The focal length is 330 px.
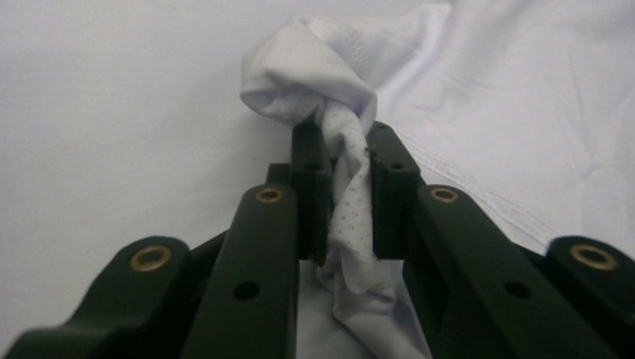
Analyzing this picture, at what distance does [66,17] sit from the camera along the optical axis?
0.128 meters

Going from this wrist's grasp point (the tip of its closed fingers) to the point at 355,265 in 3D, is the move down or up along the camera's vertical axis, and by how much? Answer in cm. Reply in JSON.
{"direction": "down", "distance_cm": 2.6}

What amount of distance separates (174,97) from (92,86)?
0.030 metres

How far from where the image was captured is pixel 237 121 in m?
0.115

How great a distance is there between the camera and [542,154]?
11.9cm

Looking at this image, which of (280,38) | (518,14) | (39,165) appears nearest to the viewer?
(280,38)

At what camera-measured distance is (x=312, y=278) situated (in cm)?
9.4

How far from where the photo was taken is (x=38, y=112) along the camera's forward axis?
0.110m

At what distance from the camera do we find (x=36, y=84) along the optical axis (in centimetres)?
11.5

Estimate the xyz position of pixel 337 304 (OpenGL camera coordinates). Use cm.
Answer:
(0.6, -3.5, -9.0)

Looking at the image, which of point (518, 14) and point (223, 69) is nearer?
point (223, 69)

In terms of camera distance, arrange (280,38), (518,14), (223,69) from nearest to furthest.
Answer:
(280,38), (223,69), (518,14)

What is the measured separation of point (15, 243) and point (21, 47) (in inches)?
3.04

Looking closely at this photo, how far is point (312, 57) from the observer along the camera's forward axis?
8.0 cm

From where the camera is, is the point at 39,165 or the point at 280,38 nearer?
the point at 280,38

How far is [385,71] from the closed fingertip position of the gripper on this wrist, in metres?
0.045

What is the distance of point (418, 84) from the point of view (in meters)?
0.128

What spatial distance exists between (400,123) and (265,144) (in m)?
0.050

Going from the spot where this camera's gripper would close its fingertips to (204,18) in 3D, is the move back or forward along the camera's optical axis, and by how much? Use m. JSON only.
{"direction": "forward", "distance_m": 0.026}

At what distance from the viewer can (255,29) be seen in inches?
5.26

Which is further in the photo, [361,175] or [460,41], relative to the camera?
[460,41]

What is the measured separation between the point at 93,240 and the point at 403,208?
0.089 m

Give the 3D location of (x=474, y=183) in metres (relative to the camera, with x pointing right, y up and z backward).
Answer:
(0.054, -0.001, -0.112)

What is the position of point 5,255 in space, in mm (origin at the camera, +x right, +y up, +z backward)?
(-88, -21, -91)

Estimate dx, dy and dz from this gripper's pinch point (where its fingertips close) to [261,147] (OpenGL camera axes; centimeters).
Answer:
(-2.4, 0.6, -0.4)

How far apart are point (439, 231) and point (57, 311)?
0.099m

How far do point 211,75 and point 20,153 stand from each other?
0.066m
